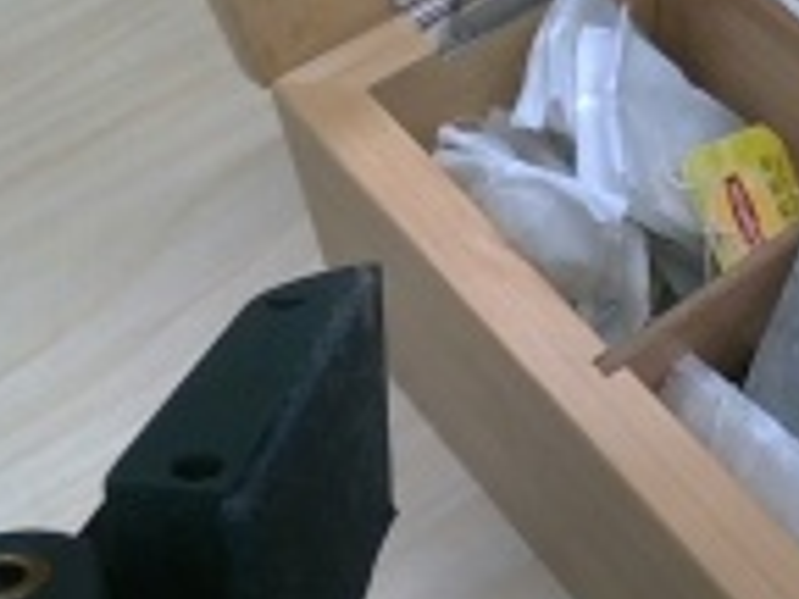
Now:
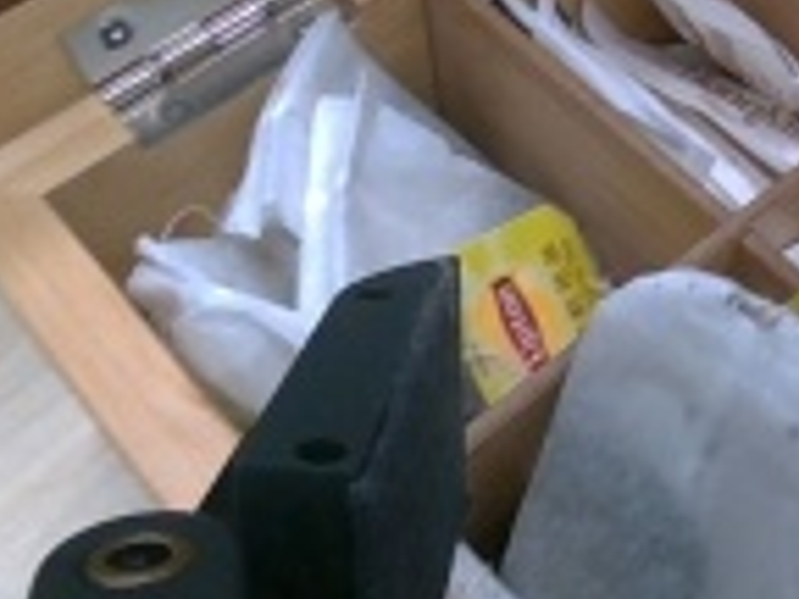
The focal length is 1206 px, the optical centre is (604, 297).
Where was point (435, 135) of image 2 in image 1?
[670, 64]
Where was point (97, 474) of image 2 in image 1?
hidden
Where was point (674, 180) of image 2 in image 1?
out of view
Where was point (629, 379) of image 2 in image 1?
out of view
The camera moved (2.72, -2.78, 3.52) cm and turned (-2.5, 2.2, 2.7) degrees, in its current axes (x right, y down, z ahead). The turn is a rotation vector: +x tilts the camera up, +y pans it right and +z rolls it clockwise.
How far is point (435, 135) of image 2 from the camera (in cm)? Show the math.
In image 1: (670, 64)
Lens distortion: small
Corrected for the turn = (670, 64) rotated by (2.5, -2.2, -2.7) degrees = (612, 7)
Parallax in x = 612 − 435 = 177 px
Pixels from centre = 612 − 604 = 8 px
Depth = (focal length × move right − pixels from centre × move ahead) / parallax = (1206 × 2.72 − 8 × 3.52) / 177 = (3280.32 − 28.16) / 177 = 3252.16 / 177 = 18.4 cm
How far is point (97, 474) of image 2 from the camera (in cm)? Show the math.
In image 1: hidden, so can't triangulate
Estimated depth ≈ 22.3 cm
